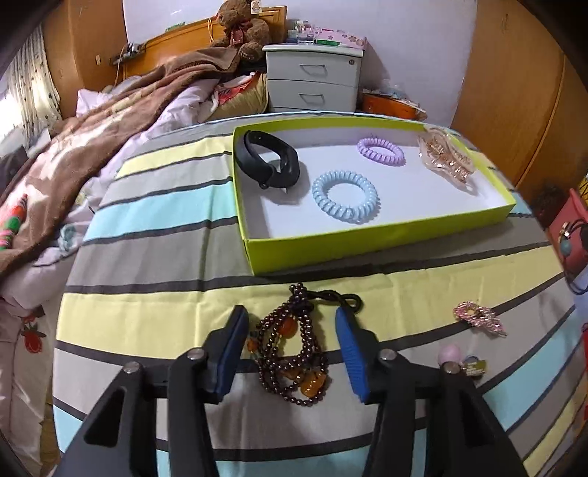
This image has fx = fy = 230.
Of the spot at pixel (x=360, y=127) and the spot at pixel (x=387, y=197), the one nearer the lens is the spot at pixel (x=387, y=197).
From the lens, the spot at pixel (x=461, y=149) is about 20.8 cm away.
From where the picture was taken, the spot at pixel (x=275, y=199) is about 17.5 cm away.
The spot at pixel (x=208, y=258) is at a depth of 14.7 cm.
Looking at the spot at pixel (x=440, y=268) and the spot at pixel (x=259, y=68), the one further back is the spot at pixel (x=259, y=68).
